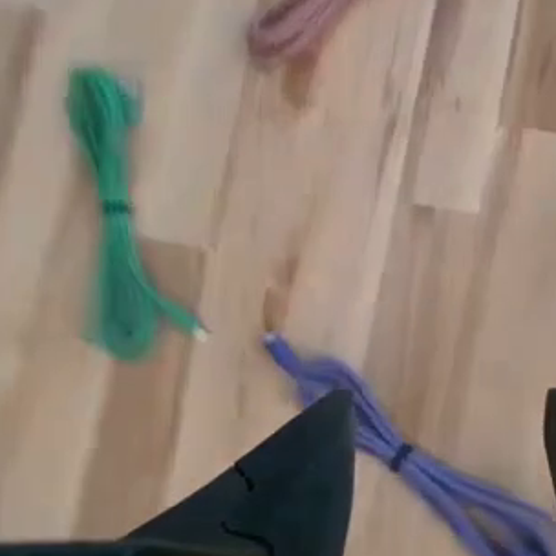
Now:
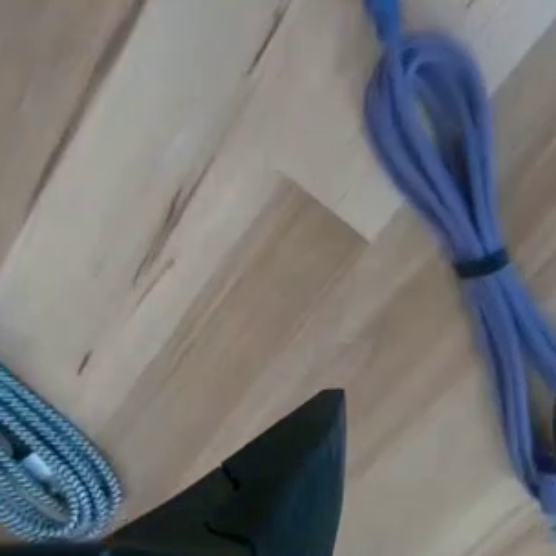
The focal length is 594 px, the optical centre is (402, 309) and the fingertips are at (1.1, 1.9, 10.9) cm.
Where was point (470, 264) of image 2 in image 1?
[392, 460]
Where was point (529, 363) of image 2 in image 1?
[463, 503]
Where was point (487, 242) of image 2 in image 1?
[393, 443]
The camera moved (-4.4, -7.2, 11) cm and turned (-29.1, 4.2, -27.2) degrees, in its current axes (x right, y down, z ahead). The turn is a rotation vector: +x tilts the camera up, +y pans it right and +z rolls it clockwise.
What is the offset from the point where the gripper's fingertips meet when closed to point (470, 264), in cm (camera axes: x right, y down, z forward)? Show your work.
In image 1: (392, 460)
Lens distortion: small
Without the rotation = (392, 460) rotated by (29.1, -4.2, 27.2) degrees = (352, 130)
Parallax in y = 130 - 264 = -134 px
Pixels from centre = 130 - 309 = -179 px
Depth = (focal length · move down - pixels from centre · move ahead) / parallax = (594 · (-7.2) - (-179) · 11) / (-134) = (-4276.8 - (-1969)) / (-134) = -2307.8 / (-134) = 17.2 cm
Right of the camera = (x - centre x) · depth / focal length = (470 - 402) · 17.2 / 594 = 2.0 cm
Down from the camera = (y - centre y) · depth / focal length = (264 - 309) · 17.2 / 594 = -1.3 cm
Offset = (right, down, depth) - fingertips = (2.0, -1.3, 17.2) - (1.1, 1.9, 10.9) = (0.9, -3.2, 6.3) cm
Between the fingers? no
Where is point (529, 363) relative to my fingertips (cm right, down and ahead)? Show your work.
In image 1: (463, 503)
Lens distortion: small
Without the rotation = (463, 503) rotated by (29.1, -4.2, 27.2) degrees = (397, 200)
Parallax in y = 200 - 363 = -163 px
Pixels from centre = 200 - 309 = -109 px
Depth = (focal length · move down - pixels from centre · move ahead) / parallax = (594 · (-7.2) - (-109) · 11) / (-163) = (-4276.8 - (-1199)) / (-163) = -3077.8 / (-163) = 18.9 cm
Right of the camera = (x - centre x) · depth / focal length = (529 - 402) · 18.9 / 594 = 4.0 cm
Down from the camera = (y - centre y) · depth / focal length = (363 - 309) · 18.9 / 594 = 1.7 cm
Offset = (right, down, depth) - fingertips = (4.0, 1.7, 18.9) - (1.1, 1.9, 10.9) = (2.9, -0.2, 8.0) cm
Between the fingers? no
